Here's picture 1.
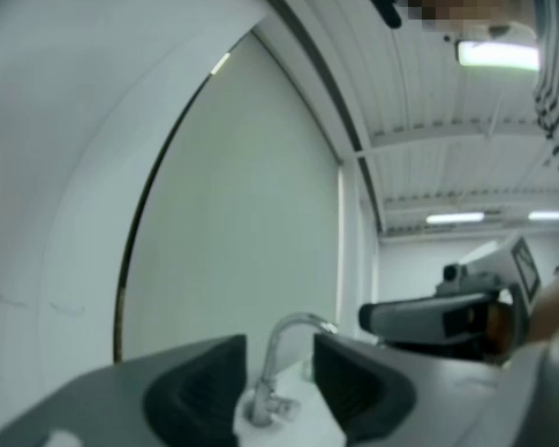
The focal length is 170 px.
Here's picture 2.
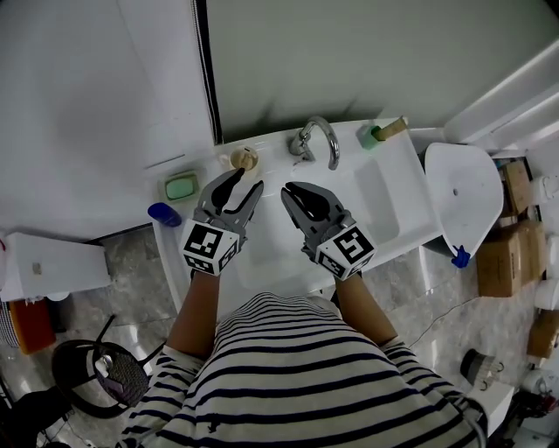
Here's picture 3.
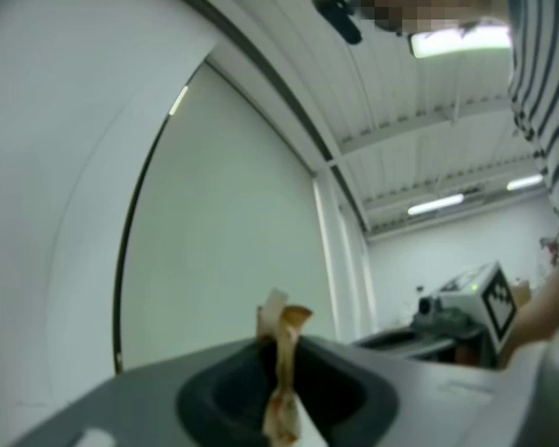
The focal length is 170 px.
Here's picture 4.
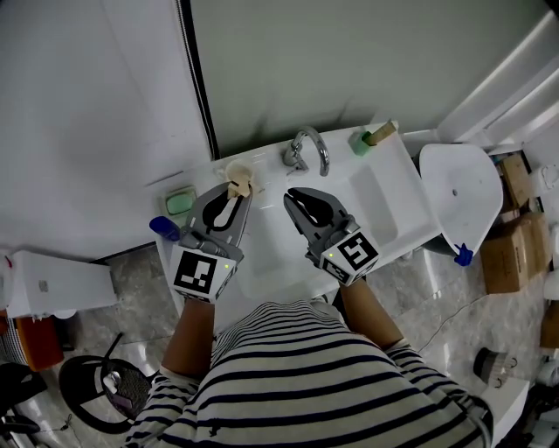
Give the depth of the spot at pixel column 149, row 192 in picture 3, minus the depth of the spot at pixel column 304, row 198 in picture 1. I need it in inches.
-24.1 inches

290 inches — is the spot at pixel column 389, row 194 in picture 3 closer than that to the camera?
yes

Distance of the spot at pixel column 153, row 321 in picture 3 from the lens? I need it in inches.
12.2 inches

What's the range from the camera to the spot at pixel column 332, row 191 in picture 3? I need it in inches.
73.6 inches

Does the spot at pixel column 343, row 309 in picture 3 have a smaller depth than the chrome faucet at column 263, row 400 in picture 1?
no

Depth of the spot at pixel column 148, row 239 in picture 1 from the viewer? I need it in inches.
12.6 inches

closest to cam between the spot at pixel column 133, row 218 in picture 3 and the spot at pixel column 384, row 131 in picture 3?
the spot at pixel column 133, row 218 in picture 3

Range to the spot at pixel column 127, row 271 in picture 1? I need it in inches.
10.7 inches

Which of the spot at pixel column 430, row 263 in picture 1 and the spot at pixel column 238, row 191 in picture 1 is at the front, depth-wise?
the spot at pixel column 238, row 191 in picture 1

